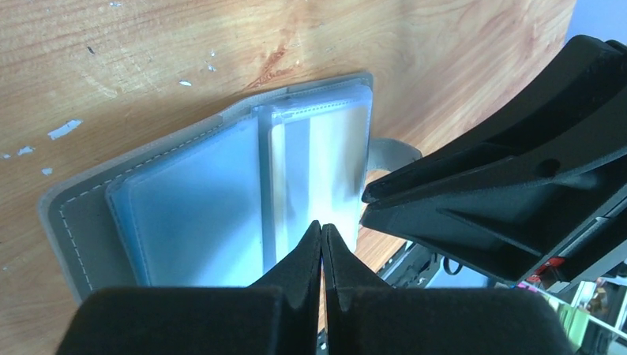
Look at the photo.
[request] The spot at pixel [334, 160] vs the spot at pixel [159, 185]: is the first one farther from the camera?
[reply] Yes
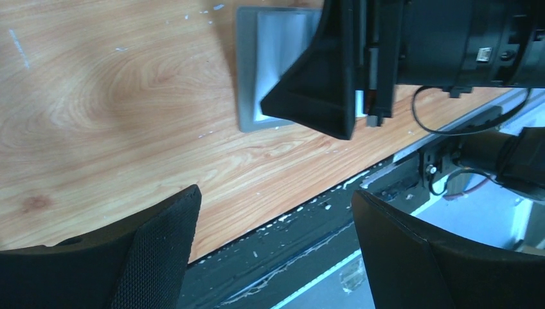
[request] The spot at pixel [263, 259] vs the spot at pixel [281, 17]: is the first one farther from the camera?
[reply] Yes
